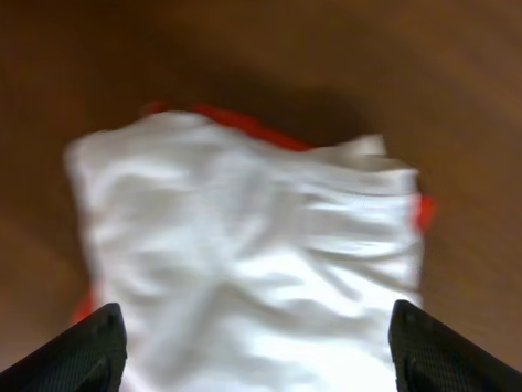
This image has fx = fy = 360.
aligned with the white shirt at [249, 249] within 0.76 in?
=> No.
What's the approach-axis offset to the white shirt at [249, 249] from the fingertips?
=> About 8.7 cm.
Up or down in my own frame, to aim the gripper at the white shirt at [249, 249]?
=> Down.
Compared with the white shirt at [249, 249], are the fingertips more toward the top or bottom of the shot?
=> Bottom.
